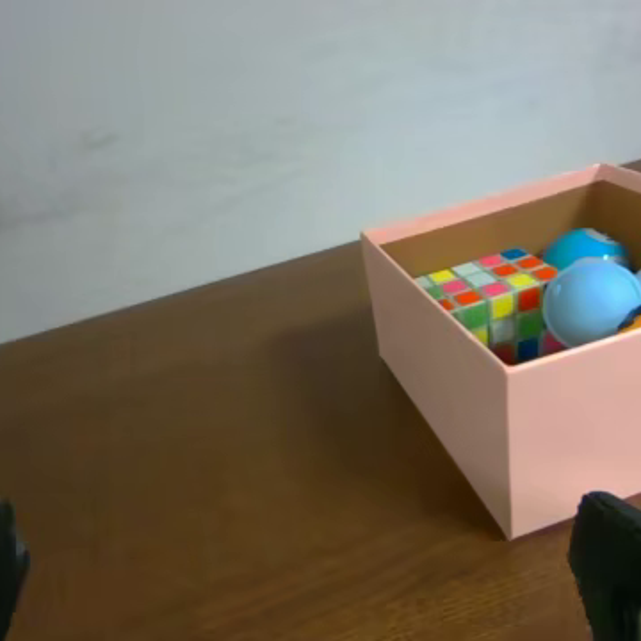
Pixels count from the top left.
| the multicoloured cube separation from fingertips | 31 cm |
| left/right shift for the blue toy @ x=583, y=243 | right by 19 cm |
| the blue toy @ x=583, y=243 distance along gripper axis | 30 cm |
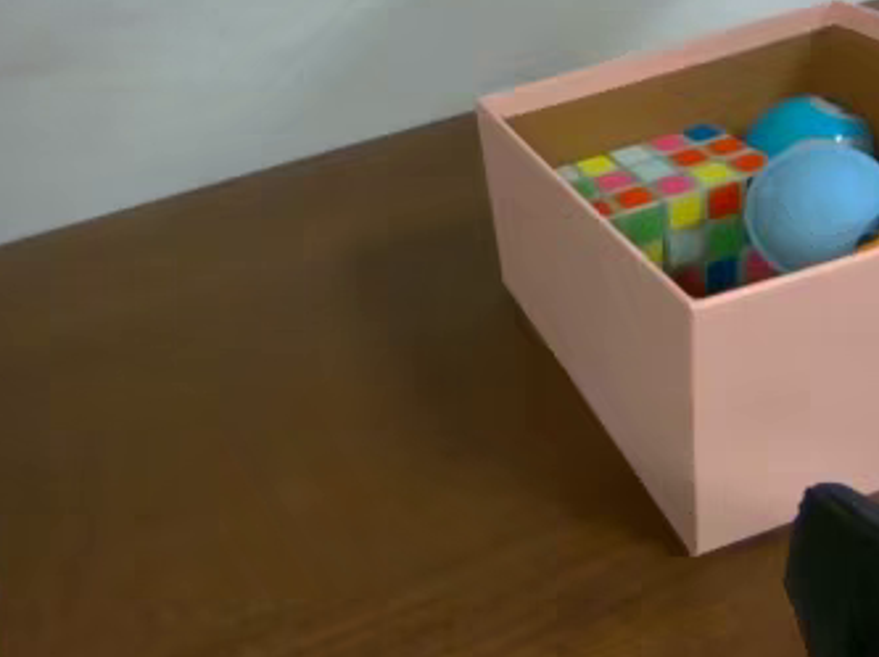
| the blue toy @ x=806, y=120 separation from fingertips | 36 cm |
| left/right shift for the multicoloured cube | right by 12 cm |
| the multicoloured cube distance along gripper axis | 28 cm |
